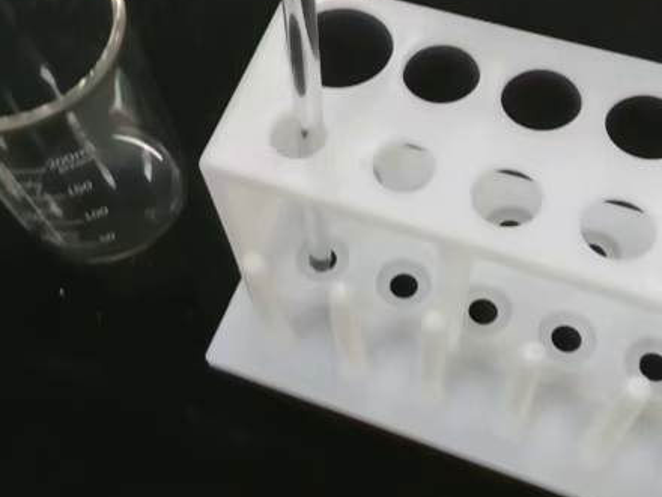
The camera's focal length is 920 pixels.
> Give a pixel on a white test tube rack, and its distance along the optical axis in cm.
x=521, y=294, 31.2 cm
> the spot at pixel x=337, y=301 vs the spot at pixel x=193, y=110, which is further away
The spot at pixel x=193, y=110.
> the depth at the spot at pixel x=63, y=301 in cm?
33.0 cm.
